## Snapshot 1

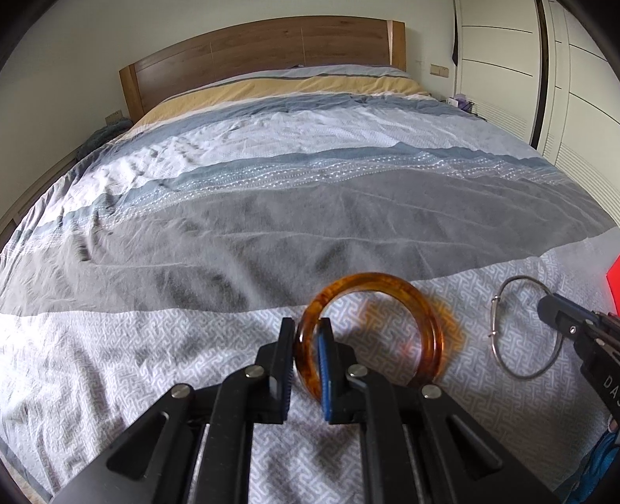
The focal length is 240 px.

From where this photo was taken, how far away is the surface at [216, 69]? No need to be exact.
106 cm

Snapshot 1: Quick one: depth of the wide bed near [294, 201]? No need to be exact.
22 cm

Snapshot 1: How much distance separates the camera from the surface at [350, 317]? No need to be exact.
13 cm

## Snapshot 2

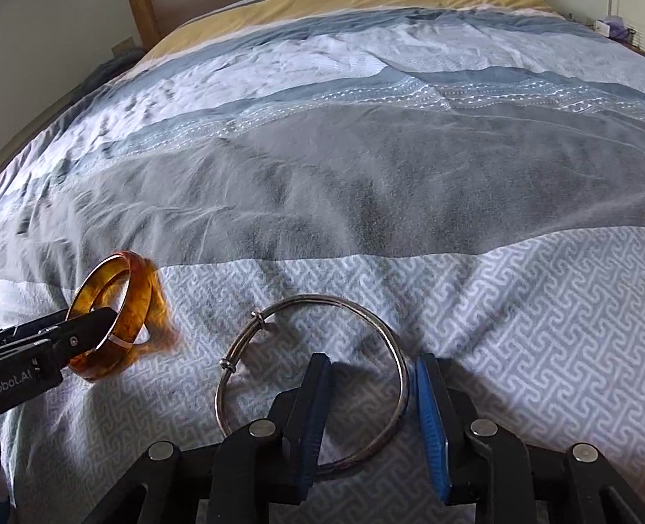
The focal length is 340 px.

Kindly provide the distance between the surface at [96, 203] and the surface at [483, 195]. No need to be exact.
29 cm

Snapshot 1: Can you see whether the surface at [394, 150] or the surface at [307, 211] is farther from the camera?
the surface at [394, 150]

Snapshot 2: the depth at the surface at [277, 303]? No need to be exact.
13 cm

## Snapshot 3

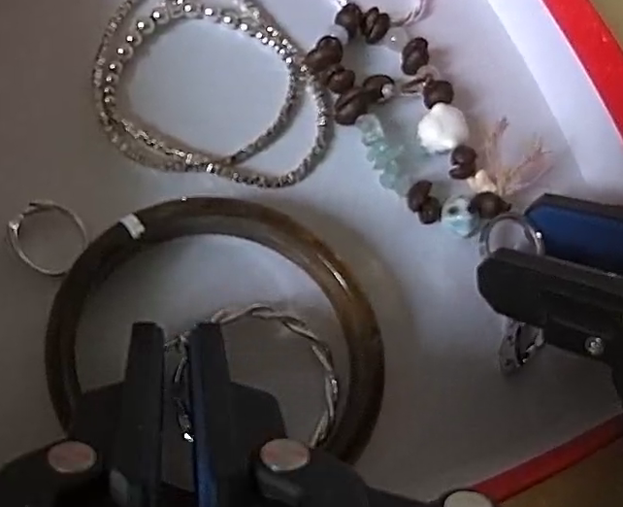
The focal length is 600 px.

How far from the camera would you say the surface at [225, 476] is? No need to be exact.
8 cm

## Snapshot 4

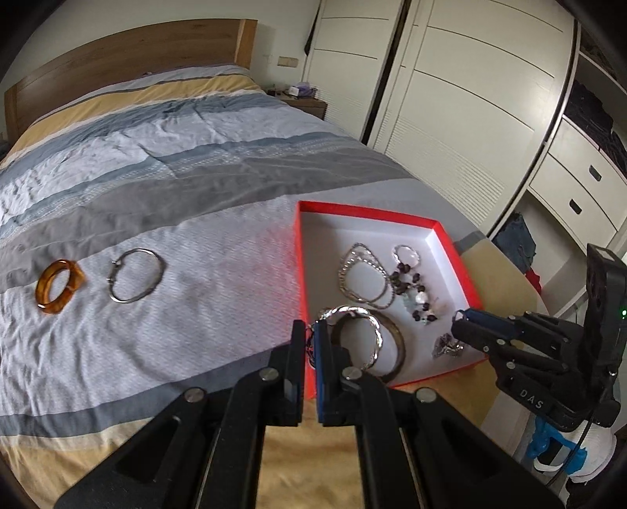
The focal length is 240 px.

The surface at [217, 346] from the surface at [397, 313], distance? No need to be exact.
19 cm

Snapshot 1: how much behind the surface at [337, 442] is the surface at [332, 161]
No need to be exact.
21 cm

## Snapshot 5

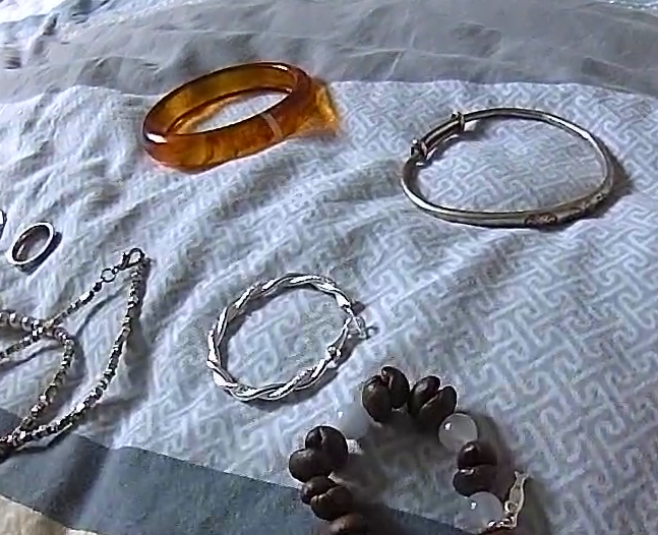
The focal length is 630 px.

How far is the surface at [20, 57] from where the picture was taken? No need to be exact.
47 cm

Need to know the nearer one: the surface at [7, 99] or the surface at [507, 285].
the surface at [507, 285]

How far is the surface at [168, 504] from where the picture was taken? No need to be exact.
13 cm

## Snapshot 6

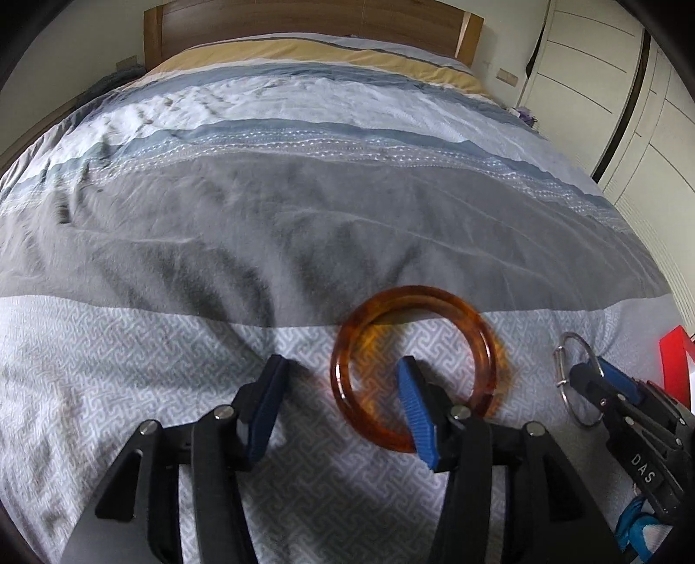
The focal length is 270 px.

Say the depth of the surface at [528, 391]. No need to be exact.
10 cm

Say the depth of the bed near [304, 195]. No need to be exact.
16 cm

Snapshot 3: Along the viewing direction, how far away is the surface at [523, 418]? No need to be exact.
15 cm

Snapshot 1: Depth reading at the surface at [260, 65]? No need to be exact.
110 cm

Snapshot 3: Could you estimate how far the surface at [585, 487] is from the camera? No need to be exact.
14 cm

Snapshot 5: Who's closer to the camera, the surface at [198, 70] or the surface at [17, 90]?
the surface at [198, 70]

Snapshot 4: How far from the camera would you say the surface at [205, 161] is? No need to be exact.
38 cm

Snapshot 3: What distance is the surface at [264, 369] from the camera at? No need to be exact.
13 cm

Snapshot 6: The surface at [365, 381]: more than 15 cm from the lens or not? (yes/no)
no

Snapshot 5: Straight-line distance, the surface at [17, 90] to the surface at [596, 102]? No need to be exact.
35 cm

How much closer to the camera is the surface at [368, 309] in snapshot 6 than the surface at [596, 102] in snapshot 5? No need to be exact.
11 cm

